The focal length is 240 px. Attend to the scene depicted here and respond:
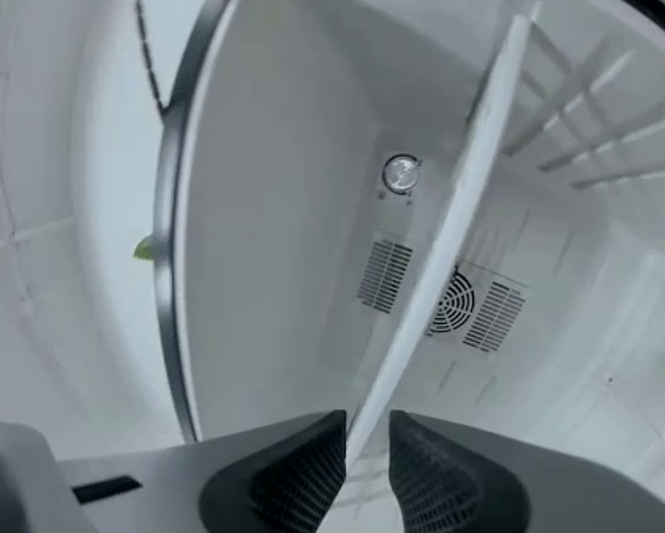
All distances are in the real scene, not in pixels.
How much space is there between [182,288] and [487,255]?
10.89 inches

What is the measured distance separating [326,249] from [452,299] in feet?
0.521

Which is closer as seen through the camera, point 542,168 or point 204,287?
point 204,287

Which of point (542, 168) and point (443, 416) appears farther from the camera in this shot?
point (443, 416)

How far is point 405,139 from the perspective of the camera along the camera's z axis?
9.45 inches

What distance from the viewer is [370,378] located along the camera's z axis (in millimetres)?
317

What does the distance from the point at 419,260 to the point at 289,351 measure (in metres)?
0.180

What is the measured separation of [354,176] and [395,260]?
0.344ft

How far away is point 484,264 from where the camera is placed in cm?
23.7

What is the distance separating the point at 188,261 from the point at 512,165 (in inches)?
11.11

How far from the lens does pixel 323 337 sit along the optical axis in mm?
325

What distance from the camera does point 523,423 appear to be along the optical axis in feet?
0.796

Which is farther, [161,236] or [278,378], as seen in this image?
[278,378]

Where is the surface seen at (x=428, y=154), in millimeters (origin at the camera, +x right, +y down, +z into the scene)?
(100, -123, 236)

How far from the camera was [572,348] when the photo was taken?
0.203 meters

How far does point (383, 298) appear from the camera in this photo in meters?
0.288

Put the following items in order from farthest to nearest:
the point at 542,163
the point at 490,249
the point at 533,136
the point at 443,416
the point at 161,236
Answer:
the point at 443,416 > the point at 490,249 > the point at 542,163 > the point at 533,136 > the point at 161,236

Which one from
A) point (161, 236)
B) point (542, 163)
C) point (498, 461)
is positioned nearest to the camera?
point (498, 461)

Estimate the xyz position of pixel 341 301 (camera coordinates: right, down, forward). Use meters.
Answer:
(0.012, 0.045, 0.307)

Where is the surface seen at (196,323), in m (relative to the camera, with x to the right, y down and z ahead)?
(-0.078, 0.030, 0.127)

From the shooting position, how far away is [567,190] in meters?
0.176

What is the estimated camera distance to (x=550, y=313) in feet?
0.697

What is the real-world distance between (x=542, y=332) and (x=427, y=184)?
0.760 feet
